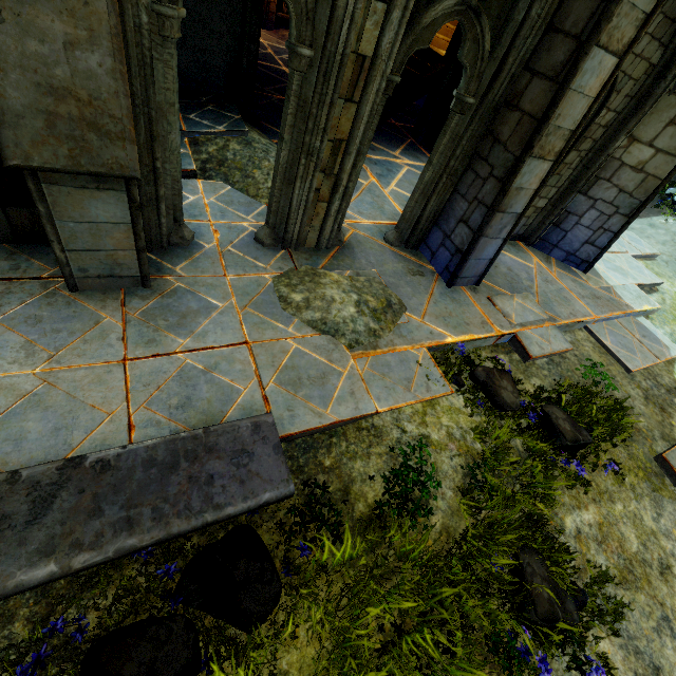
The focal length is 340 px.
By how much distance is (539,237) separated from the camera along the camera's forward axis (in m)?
7.32

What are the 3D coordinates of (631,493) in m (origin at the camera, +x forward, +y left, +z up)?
(4.23, -3.67, -1.95)

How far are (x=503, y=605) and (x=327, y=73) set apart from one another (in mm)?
5181

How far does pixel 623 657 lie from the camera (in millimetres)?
3107

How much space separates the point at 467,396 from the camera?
4.16 metres

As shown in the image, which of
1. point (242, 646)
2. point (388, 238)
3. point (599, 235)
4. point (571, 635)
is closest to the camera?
point (242, 646)

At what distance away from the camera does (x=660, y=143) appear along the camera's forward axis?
18.8 ft

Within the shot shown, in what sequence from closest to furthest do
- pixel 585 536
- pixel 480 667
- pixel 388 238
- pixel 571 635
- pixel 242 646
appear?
pixel 242 646 < pixel 480 667 < pixel 571 635 < pixel 585 536 < pixel 388 238

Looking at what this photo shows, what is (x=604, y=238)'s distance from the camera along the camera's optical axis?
6.90 m

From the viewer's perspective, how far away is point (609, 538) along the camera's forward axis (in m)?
3.79

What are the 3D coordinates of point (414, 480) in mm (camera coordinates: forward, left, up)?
(3129, -709, -1315)

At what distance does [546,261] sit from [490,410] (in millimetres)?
4767

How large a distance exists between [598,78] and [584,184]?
10.6 ft

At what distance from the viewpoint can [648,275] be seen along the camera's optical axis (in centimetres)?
866

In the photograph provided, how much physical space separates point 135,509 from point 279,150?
12.3 ft

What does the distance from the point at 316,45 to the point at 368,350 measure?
10.1 feet

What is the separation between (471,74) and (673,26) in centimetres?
345

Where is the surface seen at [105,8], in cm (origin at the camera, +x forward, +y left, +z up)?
(227, 156, 221)

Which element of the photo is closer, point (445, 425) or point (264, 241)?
point (445, 425)

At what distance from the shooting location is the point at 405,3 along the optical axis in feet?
10.2

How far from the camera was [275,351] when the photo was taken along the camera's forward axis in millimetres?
3600

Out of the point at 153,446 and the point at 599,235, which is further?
the point at 599,235
